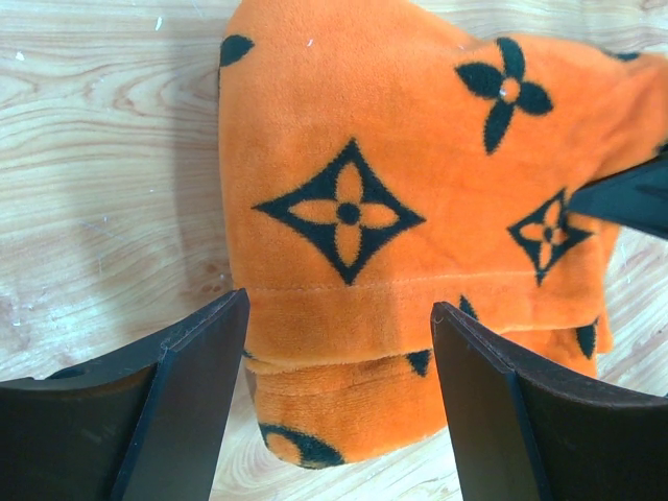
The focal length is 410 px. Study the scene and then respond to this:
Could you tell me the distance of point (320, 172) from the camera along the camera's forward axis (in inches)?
6.63

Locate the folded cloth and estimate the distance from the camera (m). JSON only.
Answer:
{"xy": [355, 188], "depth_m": 0.174}

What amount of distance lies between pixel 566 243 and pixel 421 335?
0.435 ft

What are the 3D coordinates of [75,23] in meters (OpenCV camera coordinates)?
(-0.125, -0.109, 0.190)

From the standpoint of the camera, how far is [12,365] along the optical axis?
0.178 m

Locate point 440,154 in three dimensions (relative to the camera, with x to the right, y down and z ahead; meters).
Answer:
(0.046, -0.045, 0.185)

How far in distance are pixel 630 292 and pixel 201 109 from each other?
44.4 centimetres

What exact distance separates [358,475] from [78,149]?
0.247 meters

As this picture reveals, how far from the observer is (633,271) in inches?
16.58

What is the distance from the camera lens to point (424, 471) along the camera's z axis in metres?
0.289

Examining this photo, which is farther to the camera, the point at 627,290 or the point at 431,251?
the point at 627,290

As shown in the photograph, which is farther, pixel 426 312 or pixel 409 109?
pixel 426 312

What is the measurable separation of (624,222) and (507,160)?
95 millimetres

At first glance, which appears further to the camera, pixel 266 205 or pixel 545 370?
pixel 266 205

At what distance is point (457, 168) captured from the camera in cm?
19.4

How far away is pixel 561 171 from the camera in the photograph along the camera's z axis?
22.9 cm

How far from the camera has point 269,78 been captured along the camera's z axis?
0.162 metres

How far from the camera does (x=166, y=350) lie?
0.293 feet
